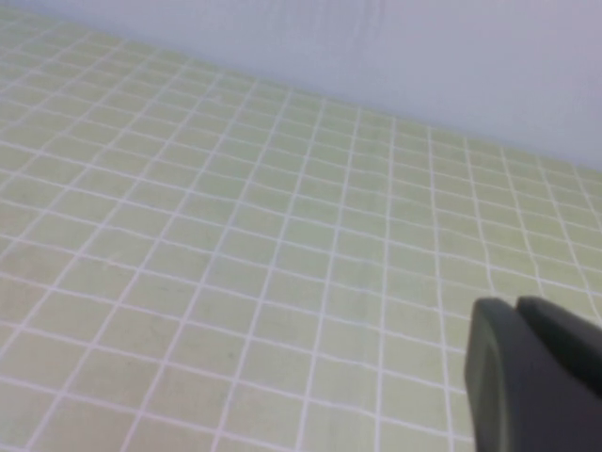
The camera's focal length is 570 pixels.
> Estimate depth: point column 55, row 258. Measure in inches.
17.2
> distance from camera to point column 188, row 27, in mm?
760
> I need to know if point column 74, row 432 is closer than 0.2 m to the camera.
no
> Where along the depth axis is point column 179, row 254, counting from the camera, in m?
0.466
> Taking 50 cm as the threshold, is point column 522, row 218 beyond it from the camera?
yes
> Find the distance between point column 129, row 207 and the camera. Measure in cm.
50.6
